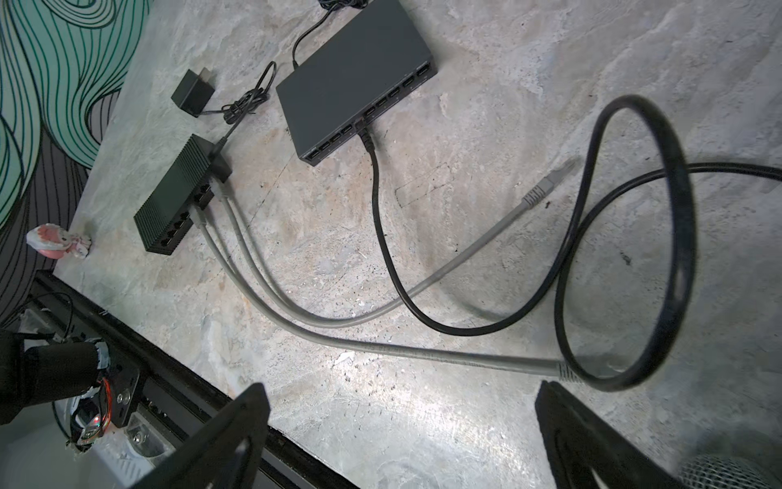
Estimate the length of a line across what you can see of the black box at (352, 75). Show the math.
Physical span ≈ 15.6 cm
Endpoints: (288, 125), (415, 28)
Span in pixels = √((415 - 288)² + (125 - 28)²) = 160 px
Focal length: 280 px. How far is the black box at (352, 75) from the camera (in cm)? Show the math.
Distance = focal length × physical span / span in pixels = 280 × 15.6 / 160 = 27.3 cm
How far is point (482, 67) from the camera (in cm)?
25.2
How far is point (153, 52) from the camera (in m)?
0.50
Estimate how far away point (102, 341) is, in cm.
37.5
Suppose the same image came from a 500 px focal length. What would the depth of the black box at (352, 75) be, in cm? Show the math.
Distance = focal length × physical span / span in pixels = 500 × 15.6 / 160 = 48.8 cm
